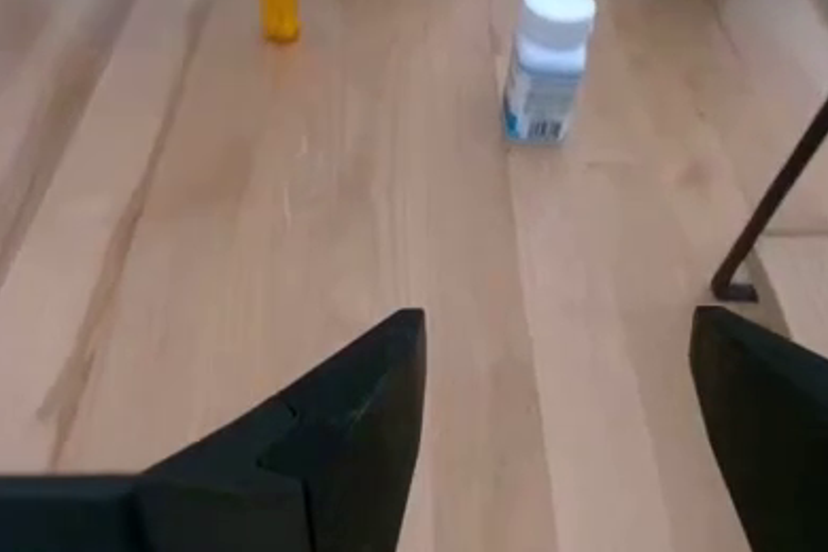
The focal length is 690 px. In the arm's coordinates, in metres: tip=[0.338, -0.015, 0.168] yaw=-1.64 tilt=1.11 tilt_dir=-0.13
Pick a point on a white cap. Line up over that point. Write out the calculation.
White cap: pixel (557, 1)
Going straight down, the gripper lands: below the picture
Offset right in the picture ≈ 0.034 m
Offset up in the picture ≈ 0.267 m
Picture right, in the arm's axes = (cos(yaw), sin(yaw)) = (cos(-1.64), sin(-1.64)) = (-0.069, -0.998)
Picture up, in the arm's axes = (-sin(yaw), cos(yaw)) = (0.998, -0.069)
Move = offset right × picture right + offset up × picture up = 0.034 × (-0.069, -0.998) + 0.267 × (0.998, -0.069) = (0.264, -0.052) m
New position = tip + move = (0.338, -0.015) + (0.264, -0.052) = (0.602, -0.067) m
Length of the move = √(0.264² + (-0.052)²) = 0.269 m
Lined up before the move (within 0.02 m)? 0.269 ≥ 0.02, so no
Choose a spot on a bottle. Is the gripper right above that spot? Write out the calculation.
Bottle: pixel (546, 66)
Going straight down, the gripper lands: below the picture
Offset right in the picture ≈ 0.032 m
Offset up in the picture ≈ 0.247 m
Picture right, in the arm's axes = (cos(yaw), sin(yaw)) = (cos(-1.64), sin(-1.64)) = (-0.069, -0.998)
Picture up, in the arm's axes = (-sin(yaw), cos(yaw)) = (0.998, -0.069)
Move = offset right × picture right + offset up × picture up = 0.032 × (-0.069, -0.998) + 0.247 × (0.998, -0.069) = (0.244, -0.049) m
New position = tip + move = (0.338, -0.015) + (0.244, -0.049) = (0.582, -0.064) m
Length of the move = √(0.244² + (-0.049)²) = 0.249 m
Lined up (within 0.02 m)? 0.249 ≥ 0.02, so no
